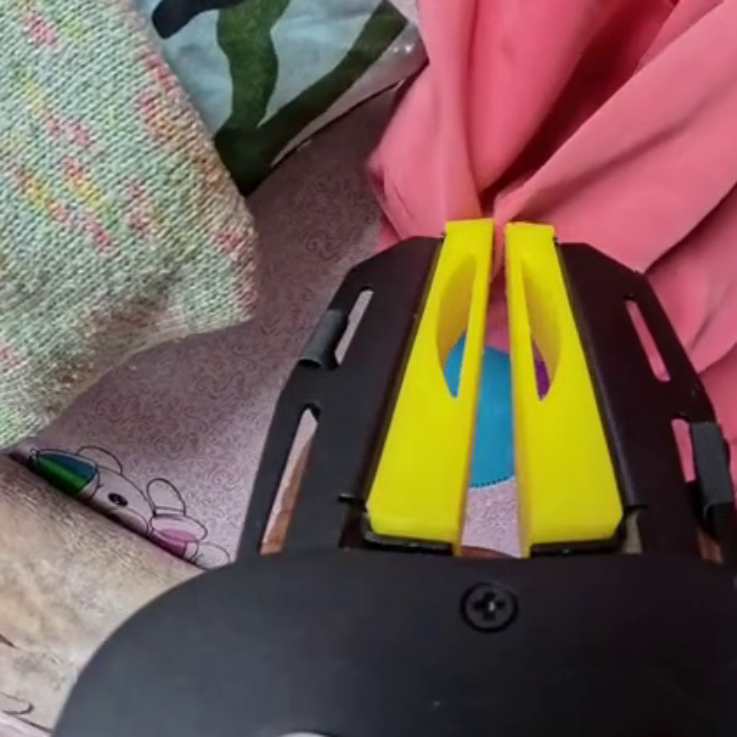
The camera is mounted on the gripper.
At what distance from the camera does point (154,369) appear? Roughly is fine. About 26 cm
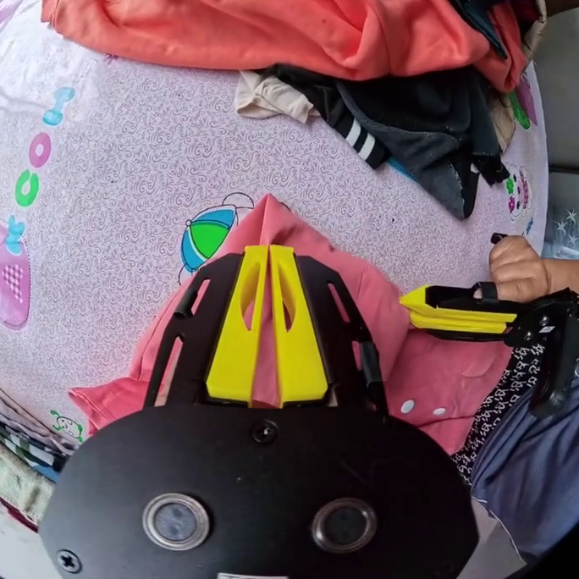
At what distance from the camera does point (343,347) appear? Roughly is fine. About 8 cm
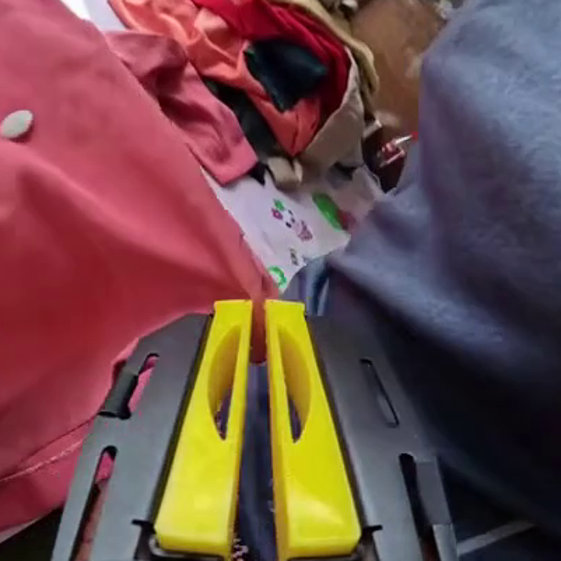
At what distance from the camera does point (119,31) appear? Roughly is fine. About 59 cm
